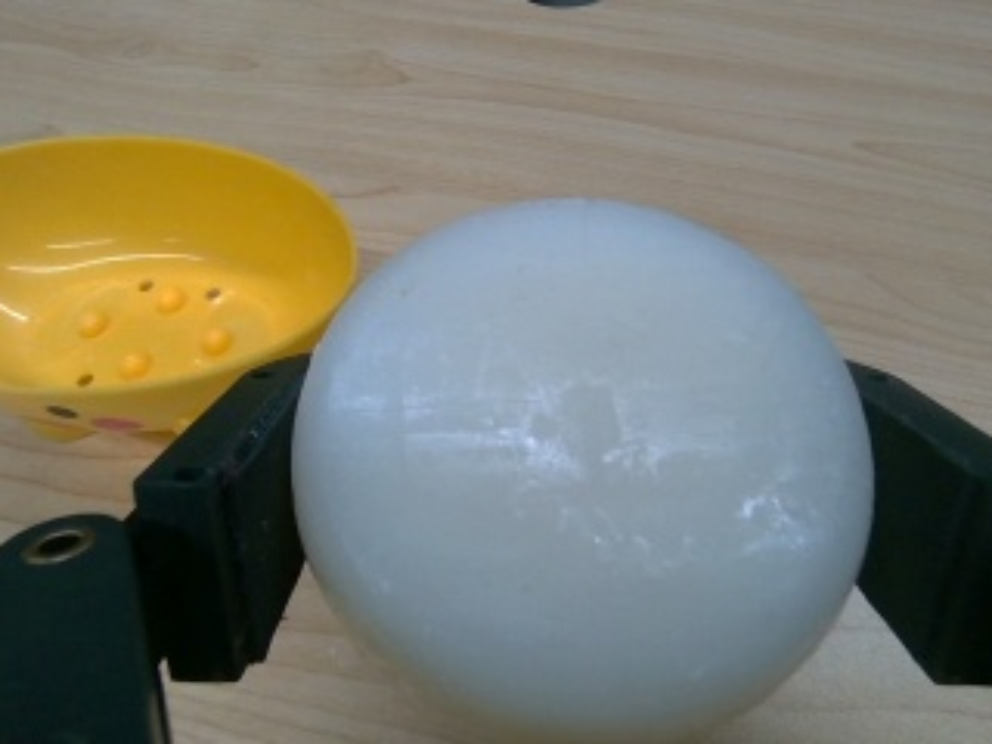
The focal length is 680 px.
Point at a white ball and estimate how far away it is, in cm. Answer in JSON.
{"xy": [584, 447], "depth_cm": 6.7}
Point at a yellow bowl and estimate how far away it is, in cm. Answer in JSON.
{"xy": [88, 271], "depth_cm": 18.7}
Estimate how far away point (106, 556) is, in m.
0.06
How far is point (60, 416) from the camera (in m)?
0.14
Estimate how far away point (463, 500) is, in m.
0.07
